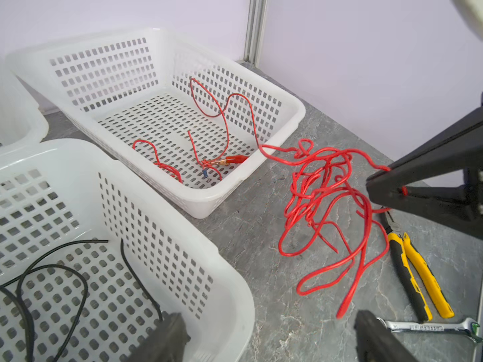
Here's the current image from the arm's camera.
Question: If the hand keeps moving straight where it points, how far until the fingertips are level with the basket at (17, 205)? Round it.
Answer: approx. 13 cm

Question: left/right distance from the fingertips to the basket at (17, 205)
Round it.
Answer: left 24 cm

